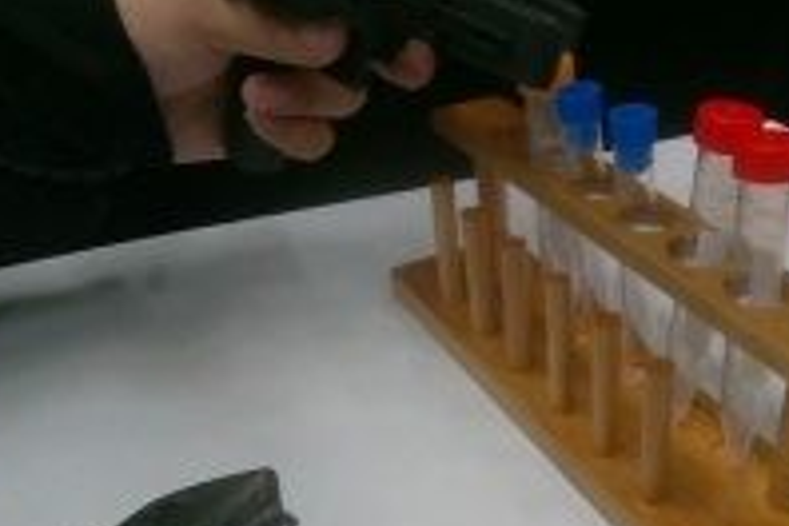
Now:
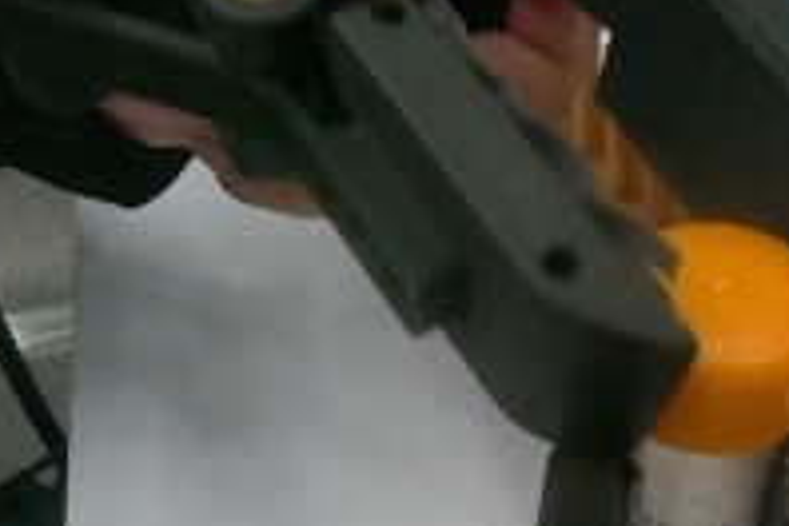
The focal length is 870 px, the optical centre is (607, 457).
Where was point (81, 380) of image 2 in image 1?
out of view
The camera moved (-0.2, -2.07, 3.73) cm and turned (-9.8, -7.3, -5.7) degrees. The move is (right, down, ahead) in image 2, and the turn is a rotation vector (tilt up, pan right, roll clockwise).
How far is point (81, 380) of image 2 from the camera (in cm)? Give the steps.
Same point in image 1: out of view, so can't triangulate
Depth by eye ≈ 29.1 cm
